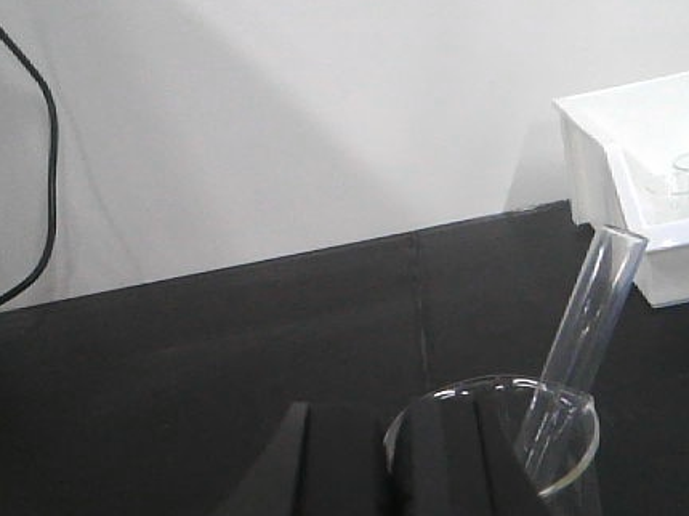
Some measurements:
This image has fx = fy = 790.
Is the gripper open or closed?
The gripper looks closed or nearly closed, with only a narrow gap between its fingers.
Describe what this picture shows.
A clear tube sits in a round clear container on a dark surface, with a white tray at the right, a black cable at the left and a pale wall behind, seen past a dark gripper.
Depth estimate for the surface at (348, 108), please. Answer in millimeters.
771 mm
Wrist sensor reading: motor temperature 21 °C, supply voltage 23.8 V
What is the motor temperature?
21 °C
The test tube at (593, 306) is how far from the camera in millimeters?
285 mm
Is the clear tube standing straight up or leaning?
It is leaning to the right.
